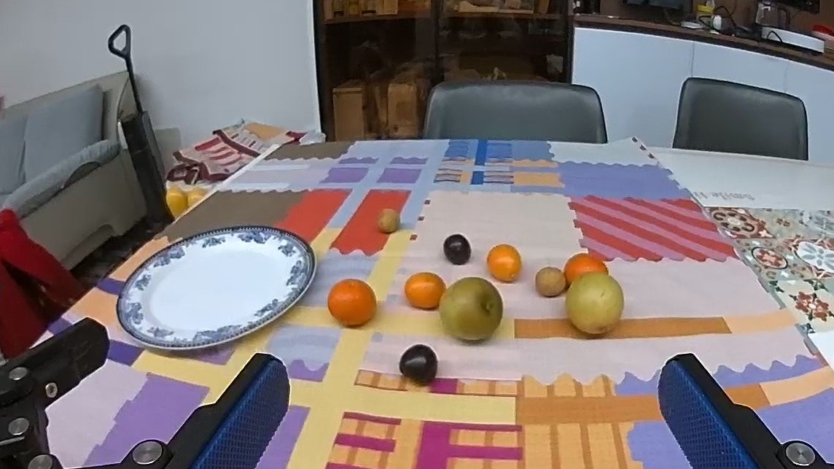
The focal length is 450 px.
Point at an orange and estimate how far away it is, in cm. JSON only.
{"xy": [351, 305], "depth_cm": 34.4}
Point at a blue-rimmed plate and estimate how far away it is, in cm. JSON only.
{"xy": [210, 288], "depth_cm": 38.9}
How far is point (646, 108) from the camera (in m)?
1.296
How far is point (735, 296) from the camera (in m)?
0.388
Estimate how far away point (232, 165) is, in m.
1.420
